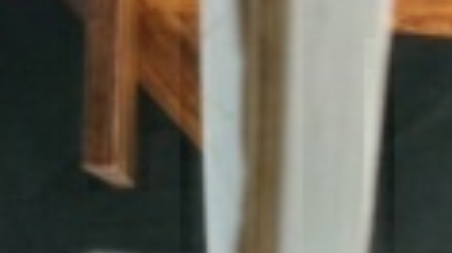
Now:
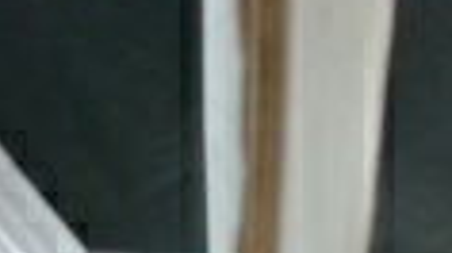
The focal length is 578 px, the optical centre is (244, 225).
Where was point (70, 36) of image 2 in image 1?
[28, 249]
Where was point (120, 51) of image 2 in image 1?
out of view
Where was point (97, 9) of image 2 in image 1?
[53, 226]
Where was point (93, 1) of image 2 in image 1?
[49, 221]
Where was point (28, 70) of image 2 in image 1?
out of view
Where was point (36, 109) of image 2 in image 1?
out of view
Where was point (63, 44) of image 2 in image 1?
out of view
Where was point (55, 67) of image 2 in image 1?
out of view
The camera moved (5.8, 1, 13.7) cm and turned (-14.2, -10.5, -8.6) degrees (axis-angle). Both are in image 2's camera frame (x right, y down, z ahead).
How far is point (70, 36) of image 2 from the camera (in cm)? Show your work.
In image 1: (28, 249)
Lens distortion: small
Without the rotation = (28, 249) rotated by (14.2, 10.5, 8.6) degrees = (148, 82)
Disparity in x = 148 - 70 = 78 px
Pixels from centre = 148 - 244 = -96 px
Depth = (focal length × move right - pixels from centre × move ahead) / disparity = (578 × 5.8 - (-96) × 13.7) / 78 = (3352.4 - (-1315.2)) / 78 = 4667.6 / 78 = 59.8 cm
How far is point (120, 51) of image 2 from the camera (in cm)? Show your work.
In image 1: out of view, so can't triangulate
Depth ≈ 58.2 cm
